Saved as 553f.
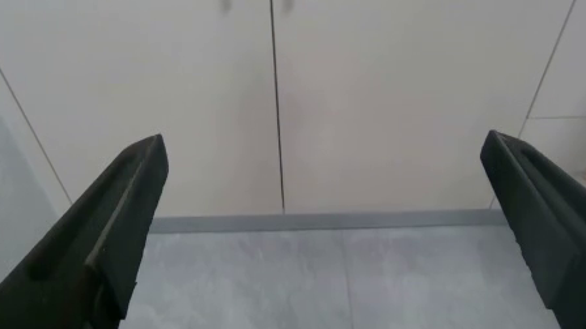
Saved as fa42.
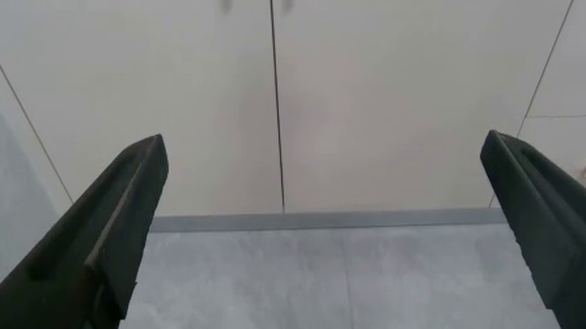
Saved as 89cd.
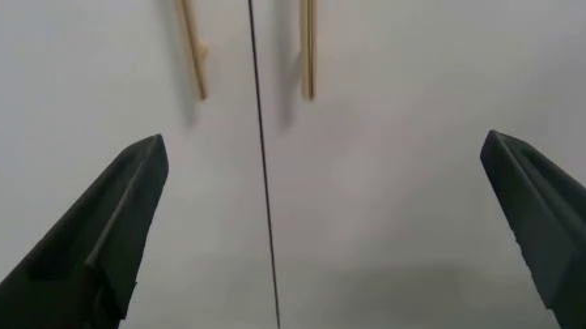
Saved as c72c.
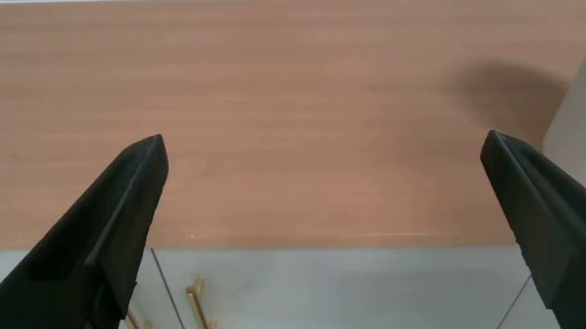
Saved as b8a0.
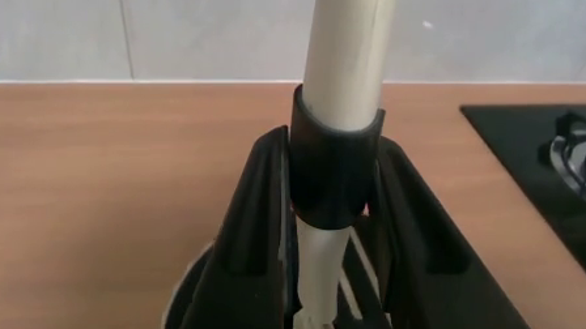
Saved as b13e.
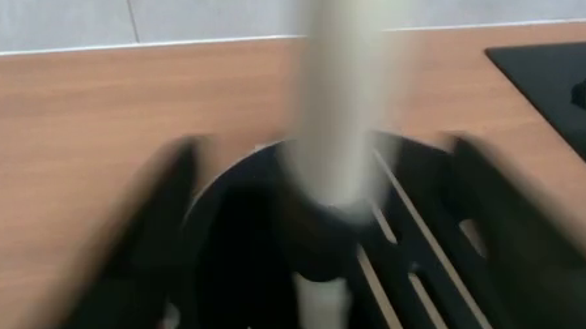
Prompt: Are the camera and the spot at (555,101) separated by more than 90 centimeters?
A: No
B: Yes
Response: A

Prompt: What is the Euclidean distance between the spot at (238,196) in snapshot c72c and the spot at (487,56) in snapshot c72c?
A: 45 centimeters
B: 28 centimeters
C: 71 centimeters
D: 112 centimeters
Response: A

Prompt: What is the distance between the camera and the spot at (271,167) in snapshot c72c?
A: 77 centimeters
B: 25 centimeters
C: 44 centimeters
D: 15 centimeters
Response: C

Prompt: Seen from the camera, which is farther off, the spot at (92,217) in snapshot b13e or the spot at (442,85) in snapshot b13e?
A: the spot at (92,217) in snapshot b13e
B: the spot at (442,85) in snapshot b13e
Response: B

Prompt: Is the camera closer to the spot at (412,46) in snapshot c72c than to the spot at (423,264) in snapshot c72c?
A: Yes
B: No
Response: B

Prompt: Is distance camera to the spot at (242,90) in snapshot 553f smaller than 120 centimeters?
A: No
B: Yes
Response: B

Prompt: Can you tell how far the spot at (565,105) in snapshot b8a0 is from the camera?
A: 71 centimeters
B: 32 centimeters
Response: A

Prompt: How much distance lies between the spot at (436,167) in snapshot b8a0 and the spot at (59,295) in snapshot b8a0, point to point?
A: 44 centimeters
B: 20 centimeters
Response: A

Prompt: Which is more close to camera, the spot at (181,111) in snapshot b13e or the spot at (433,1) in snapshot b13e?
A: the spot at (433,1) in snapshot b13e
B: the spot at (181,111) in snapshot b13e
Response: B

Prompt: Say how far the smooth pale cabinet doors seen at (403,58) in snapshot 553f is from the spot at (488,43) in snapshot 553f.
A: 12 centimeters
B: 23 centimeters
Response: A

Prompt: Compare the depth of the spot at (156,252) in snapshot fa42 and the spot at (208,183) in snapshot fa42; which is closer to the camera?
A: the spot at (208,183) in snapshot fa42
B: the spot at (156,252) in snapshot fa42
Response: A

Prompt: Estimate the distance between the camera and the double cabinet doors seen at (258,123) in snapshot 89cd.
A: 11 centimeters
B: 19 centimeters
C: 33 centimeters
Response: C

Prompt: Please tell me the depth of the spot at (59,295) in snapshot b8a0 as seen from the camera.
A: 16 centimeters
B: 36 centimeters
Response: B

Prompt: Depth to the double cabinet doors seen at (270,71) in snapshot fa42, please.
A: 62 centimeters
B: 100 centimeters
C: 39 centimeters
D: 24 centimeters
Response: A

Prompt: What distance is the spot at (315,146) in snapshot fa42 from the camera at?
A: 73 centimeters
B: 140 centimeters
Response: A

